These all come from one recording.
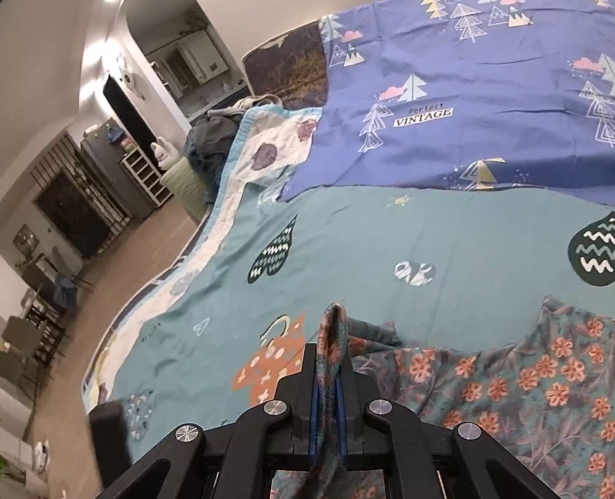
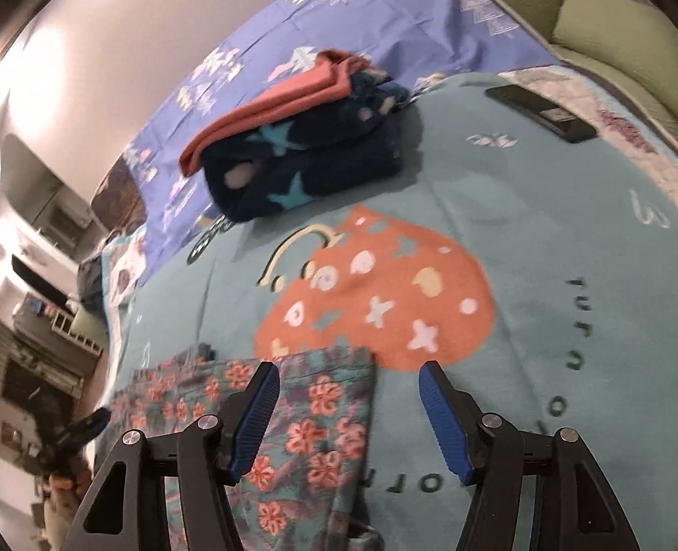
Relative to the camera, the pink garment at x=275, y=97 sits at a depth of 20.1 cm.
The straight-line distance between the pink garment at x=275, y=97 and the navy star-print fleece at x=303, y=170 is 7.3 cm.
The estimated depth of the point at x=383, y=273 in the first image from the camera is 31.8 cm.
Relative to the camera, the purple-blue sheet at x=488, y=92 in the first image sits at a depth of 49.6 cm.
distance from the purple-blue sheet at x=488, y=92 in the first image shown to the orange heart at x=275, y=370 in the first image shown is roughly 71.5 cm
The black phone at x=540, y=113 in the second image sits 23.1 cm from the camera.
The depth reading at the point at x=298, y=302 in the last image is 18.7 cm.
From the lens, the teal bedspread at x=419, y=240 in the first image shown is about 32.5 cm away.
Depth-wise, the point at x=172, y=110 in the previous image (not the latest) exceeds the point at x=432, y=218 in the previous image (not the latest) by 199.4 cm.
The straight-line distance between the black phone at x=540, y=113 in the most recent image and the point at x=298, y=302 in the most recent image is 34.7 cm.
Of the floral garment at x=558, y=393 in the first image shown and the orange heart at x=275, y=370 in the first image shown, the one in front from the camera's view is the floral garment.
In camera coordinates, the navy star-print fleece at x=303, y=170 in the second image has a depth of 23.7 cm.
